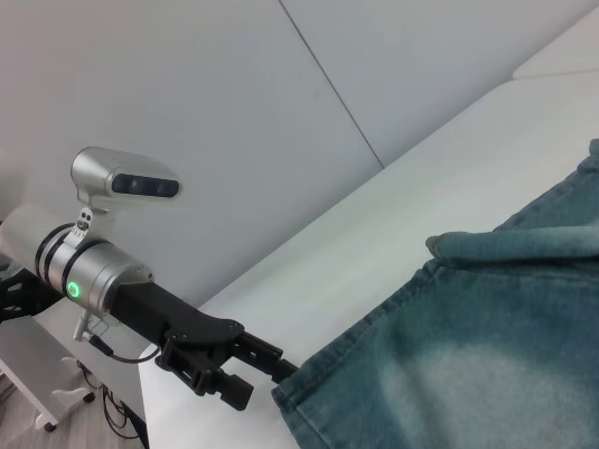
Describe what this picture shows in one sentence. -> A silver and black robot arm with a camera mounted on it reaches toward a piece of blue-green cloth lying on a white table, with pale panels behind.
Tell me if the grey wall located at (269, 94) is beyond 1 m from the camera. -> nope
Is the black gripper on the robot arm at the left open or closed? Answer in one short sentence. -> The gripper looks open, with a gap between its fingers.
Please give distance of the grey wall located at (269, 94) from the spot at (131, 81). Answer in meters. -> about 0.170 m
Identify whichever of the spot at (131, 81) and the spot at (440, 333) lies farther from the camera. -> the spot at (131, 81)
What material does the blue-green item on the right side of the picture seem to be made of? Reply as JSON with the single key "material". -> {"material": "denim fabric"}
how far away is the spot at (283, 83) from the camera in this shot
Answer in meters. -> about 0.869 m
